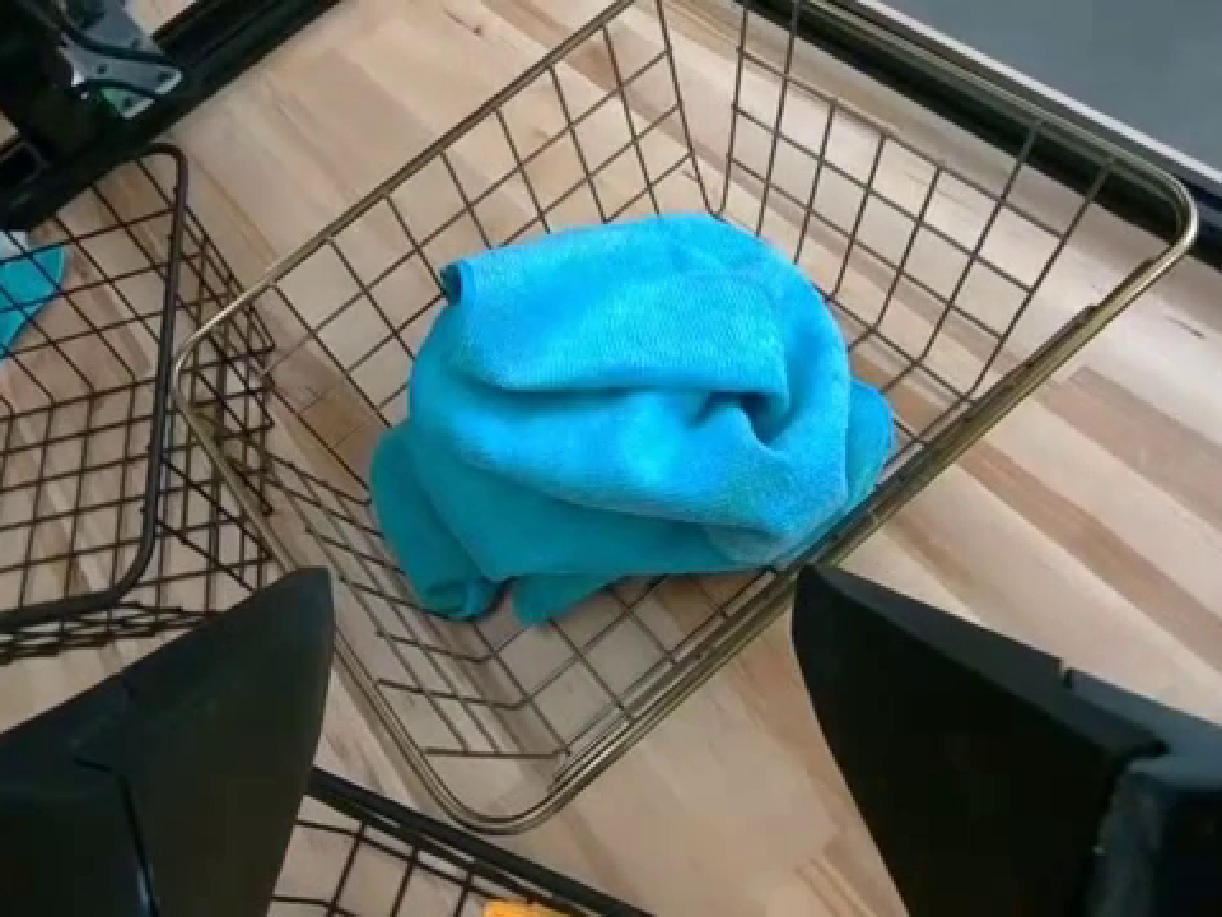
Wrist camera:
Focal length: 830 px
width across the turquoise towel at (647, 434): 0.141 metres
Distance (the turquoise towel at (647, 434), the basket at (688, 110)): 0.265 metres
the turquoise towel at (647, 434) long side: 0.198 metres
